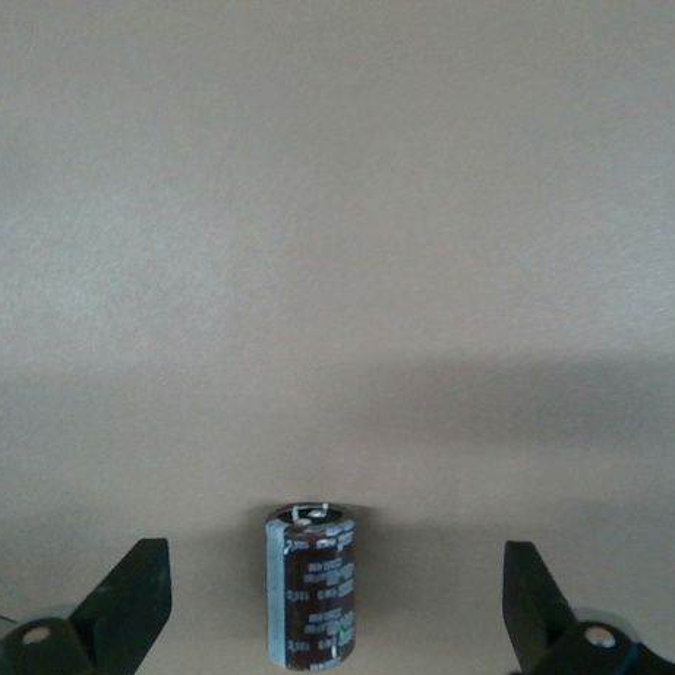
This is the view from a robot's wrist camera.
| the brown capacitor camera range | 7.0 inches |
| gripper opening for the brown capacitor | 1.1 inches |
